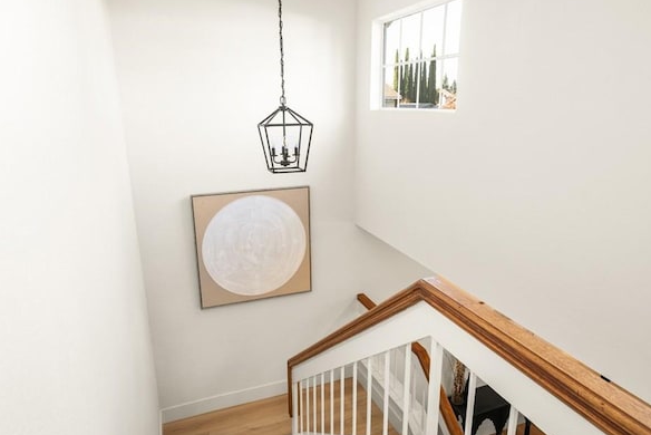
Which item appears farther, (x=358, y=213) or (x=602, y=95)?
(x=358, y=213)

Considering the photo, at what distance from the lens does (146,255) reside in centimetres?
357

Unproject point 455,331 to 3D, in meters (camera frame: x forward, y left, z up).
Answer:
(1.01, -0.31, -0.27)

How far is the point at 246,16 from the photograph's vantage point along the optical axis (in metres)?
3.35

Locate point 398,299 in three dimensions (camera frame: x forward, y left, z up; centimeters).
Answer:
(122, -21, -23)

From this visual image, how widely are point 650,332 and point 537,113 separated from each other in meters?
1.04

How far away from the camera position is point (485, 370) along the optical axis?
91cm

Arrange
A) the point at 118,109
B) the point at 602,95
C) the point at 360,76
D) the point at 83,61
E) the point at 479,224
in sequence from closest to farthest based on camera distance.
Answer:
1. the point at 602,95
2. the point at 83,61
3. the point at 479,224
4. the point at 118,109
5. the point at 360,76

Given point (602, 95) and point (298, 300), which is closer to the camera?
point (602, 95)

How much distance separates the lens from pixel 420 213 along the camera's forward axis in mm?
3071

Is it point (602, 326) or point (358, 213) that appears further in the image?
point (358, 213)

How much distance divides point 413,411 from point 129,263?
2173 millimetres

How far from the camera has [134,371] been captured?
8.60 ft

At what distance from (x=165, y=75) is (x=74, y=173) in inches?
74.2

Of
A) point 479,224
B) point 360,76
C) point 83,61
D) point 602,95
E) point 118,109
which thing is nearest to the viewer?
point 602,95

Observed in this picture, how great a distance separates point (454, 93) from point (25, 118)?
232 cm

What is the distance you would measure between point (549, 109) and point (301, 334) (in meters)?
3.14

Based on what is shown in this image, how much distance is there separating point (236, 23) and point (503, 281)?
267cm

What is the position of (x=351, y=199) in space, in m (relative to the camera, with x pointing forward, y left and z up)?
(4.08, -0.25, 0.17)

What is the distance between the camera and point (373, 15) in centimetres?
340

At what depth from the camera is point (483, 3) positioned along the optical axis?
7.48ft

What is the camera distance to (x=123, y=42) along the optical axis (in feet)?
10.2

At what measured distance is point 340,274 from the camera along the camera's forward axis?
4.29 metres
